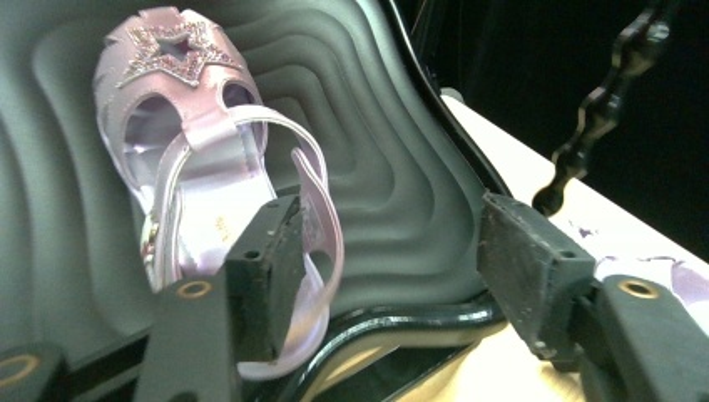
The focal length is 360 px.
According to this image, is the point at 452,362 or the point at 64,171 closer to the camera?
the point at 64,171

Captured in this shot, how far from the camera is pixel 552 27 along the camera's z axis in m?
1.053

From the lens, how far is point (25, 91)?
17.3cm

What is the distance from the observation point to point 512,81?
121.1 centimetres

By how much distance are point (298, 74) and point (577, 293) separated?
8.06 inches

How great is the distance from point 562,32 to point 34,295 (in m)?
1.264

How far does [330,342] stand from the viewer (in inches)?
6.40

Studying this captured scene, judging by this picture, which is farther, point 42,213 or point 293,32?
point 293,32

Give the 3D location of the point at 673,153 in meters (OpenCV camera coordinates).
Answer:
(0.784, -0.115, 0.878)

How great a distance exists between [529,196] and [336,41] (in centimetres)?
30.9

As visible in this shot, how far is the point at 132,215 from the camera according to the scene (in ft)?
0.568

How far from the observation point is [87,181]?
0.170 meters

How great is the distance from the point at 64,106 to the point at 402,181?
0.183 metres

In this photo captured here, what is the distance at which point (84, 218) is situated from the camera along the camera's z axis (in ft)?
0.541

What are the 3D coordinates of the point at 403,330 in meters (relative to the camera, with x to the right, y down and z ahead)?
(0.025, 0.064, 0.177)

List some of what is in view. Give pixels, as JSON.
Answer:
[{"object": "lilac sandal", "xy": [209, 158]}]

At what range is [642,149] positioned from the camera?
3.032 feet
